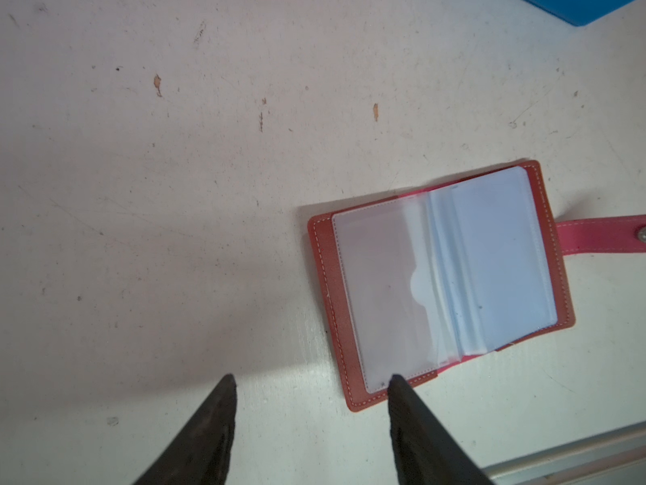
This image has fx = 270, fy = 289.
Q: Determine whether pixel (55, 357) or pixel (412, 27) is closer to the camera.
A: pixel (55, 357)
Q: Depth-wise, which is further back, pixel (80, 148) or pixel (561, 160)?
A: pixel (561, 160)
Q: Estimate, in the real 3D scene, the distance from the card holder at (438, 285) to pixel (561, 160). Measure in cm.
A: 12.1
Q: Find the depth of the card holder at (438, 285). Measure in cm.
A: 16.5
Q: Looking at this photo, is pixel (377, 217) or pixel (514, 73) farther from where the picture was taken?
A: pixel (514, 73)
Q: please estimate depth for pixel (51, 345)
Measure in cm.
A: 13.0
